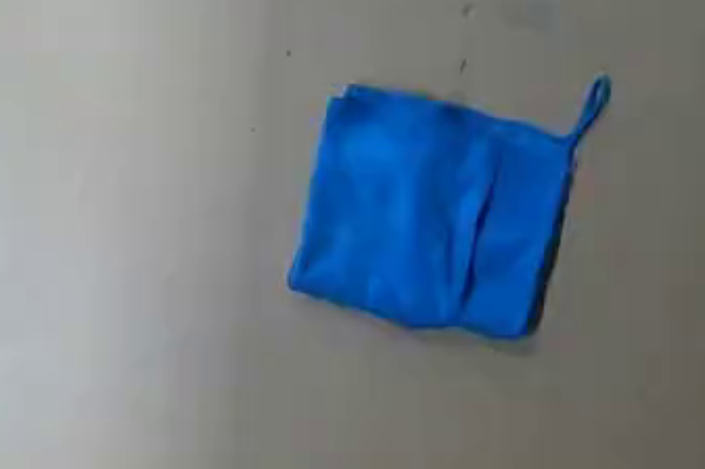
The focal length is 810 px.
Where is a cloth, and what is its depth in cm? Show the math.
Location: (436, 195)
Endpoints: (318, 157), (560, 214)
Apparent size = sqrt((560 - 318)^2 + (214 - 157)^2) = 249 px
True size ≈ 16.9 cm
Depth = focal length * true size / apparent size = 810 * 16.9 / 249 = 55.0 cm
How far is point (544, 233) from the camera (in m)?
0.549
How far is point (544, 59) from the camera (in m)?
0.539
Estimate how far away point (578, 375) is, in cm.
57.6
